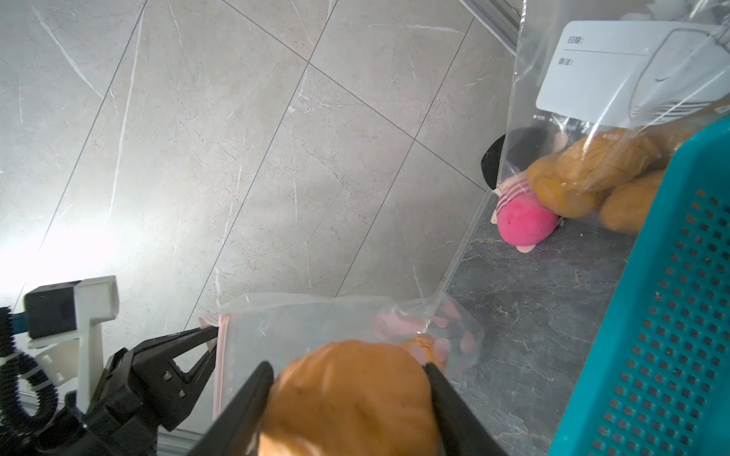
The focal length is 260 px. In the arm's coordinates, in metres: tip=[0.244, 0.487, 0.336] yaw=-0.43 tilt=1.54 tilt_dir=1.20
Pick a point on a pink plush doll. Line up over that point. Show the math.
Pink plush doll: pixel (526, 222)
Where the gripper would land: below the picture
Error right in the picture ≈ 0.059 m
Error up in the picture ≈ 0.262 m
Picture right, in the arm's axes = (cos(yaw), sin(yaw)) = (cos(-0.43), sin(-0.43)) = (0.909, -0.417)
Picture up, in the arm's axes = (-sin(yaw), cos(yaw)) = (0.417, 0.909)
Move = error right · picture right + error up · picture up = 0.059 · (0.909, -0.417) + 0.262 · (0.417, 0.909) = (0.163, 0.214) m
Goal = tip + move = (0.244, 0.487) + (0.163, 0.214) = (0.407, 0.701) m
Length of the move = √(0.163² + 0.214²) = 0.269 m
Lined up before the move (within 0.02 m)? 0.269 ≥ 0.02, so no
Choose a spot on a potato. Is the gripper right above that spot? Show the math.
Potato: pixel (568, 203)
Where the gripper would land: below the picture
Error right in the picture ≈ 0.105 m
Error up in the picture ≈ 0.219 m
Picture right, in the arm's axes = (cos(yaw), sin(yaw)) = (cos(-0.43), sin(-0.43)) = (0.909, -0.417)
Picture up, in the arm's axes = (-sin(yaw), cos(yaw)) = (0.417, 0.909)
Move = error right · picture right + error up · picture up = 0.105 · (0.909, -0.417) + 0.219 · (0.417, 0.909) = (0.187, 0.155) m
Goal = tip + move = (0.244, 0.487) + (0.187, 0.155) = (0.431, 0.642) m
Length of the move = √(0.187² + 0.155²) = 0.243 m
Lined up (within 0.02 m)? 0.243 ≥ 0.02, so no
